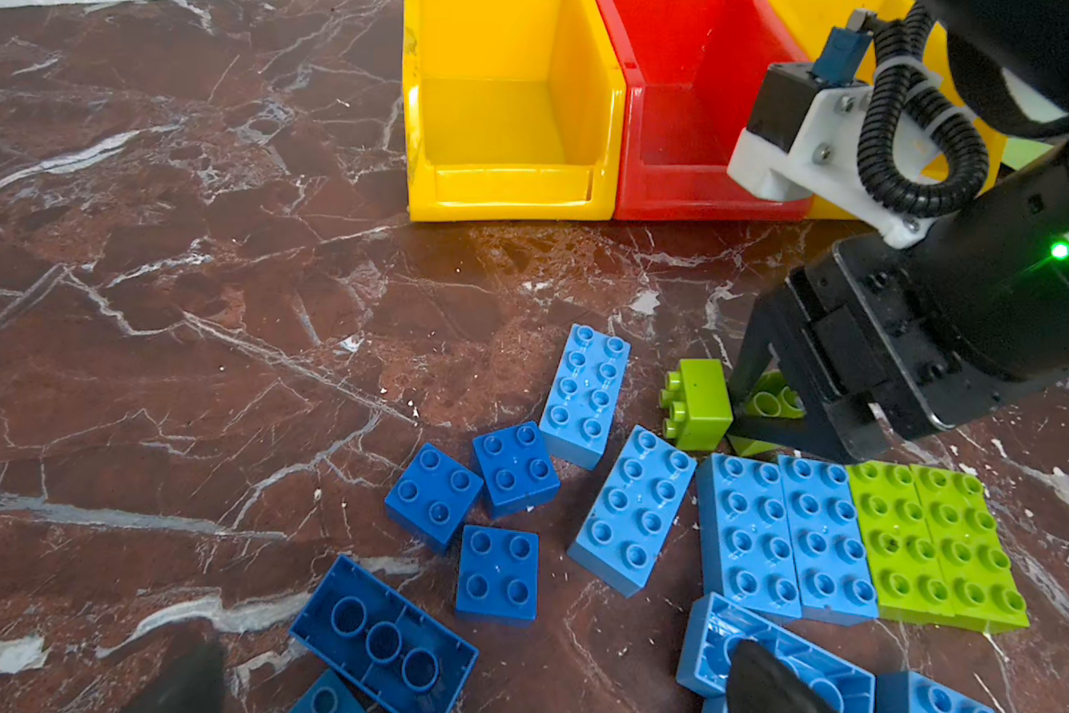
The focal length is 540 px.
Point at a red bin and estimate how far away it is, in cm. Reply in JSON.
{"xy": [697, 34], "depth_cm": 40.6}
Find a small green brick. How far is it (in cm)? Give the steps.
Pixel: (697, 404)
Edges: (690, 359), (701, 451)
Apparent size = √((701 − 690)² + (451 − 359)²) = 93 px
Actual size ≈ 4.3 cm
Distance from the camera = focal length × actual size / apparent size = 540 × 4.3 / 93 = 25.0 cm
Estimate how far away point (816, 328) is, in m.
0.194
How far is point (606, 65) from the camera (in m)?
0.302
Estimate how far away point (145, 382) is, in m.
0.270
